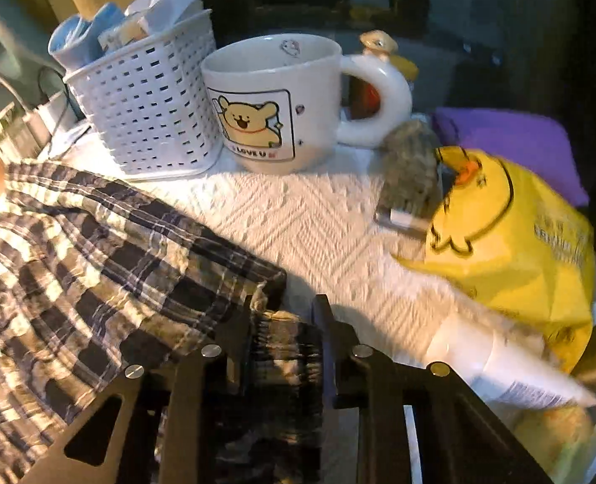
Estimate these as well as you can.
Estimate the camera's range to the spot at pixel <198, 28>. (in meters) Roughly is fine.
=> 0.12 meters.
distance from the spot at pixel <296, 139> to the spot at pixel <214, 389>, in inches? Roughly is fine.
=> 6 inches.
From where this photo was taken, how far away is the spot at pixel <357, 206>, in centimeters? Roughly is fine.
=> 16 centimeters.
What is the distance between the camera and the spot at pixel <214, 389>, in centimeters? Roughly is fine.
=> 7 centimeters.
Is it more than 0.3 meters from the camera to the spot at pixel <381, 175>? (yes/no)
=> No.
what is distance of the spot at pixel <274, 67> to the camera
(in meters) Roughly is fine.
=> 0.18 meters.
